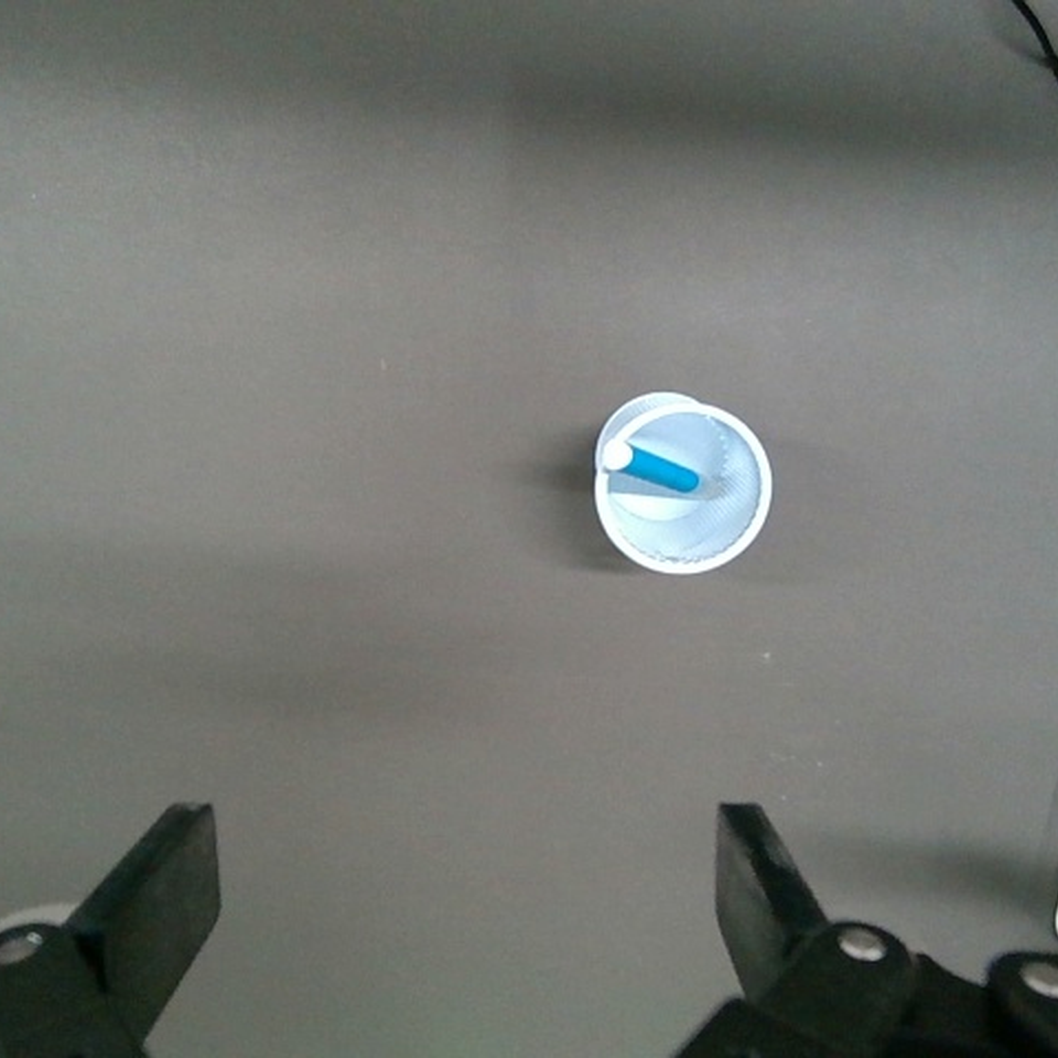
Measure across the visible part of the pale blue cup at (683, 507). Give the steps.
True span ≈ 9.4 cm
Edge pixels: (683, 395), (683, 574)
Span in the image = 574 − 395 = 179 px
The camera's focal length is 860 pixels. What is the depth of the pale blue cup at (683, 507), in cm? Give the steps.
Distance = focal length × true span / span in the image = 860 × 9.4 / 179 = 45.2 cm
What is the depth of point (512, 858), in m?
0.59
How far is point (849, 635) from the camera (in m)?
0.55
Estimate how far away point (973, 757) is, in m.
0.56
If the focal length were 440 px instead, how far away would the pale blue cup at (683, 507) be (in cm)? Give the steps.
Distance = focal length × true span / span in the image = 440 × 9.4 / 179 = 23.1 cm
